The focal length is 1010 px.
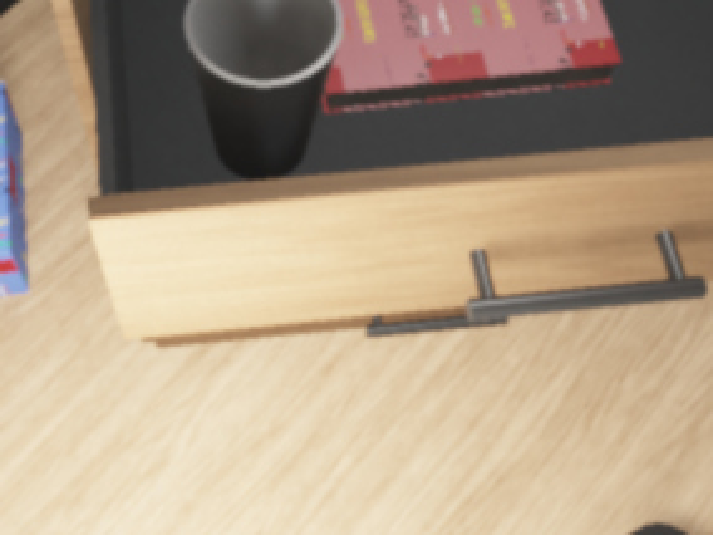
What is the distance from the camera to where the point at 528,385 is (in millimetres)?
902

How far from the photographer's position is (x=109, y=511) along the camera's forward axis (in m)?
0.818

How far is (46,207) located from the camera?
929 mm

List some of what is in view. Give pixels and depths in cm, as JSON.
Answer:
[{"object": "cup", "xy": [262, 46], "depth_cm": 57.3}, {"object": "book", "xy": [468, 31], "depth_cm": 63.1}]

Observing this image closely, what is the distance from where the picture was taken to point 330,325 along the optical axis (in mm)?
879
